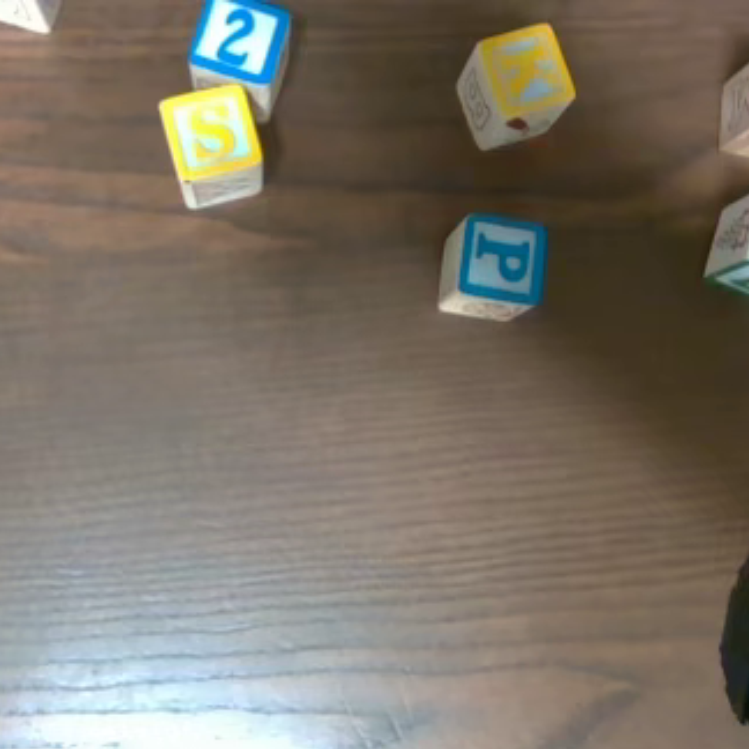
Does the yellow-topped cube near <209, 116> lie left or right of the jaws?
The answer is left.
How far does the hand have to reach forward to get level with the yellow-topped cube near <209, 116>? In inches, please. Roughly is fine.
Still 8 inches.
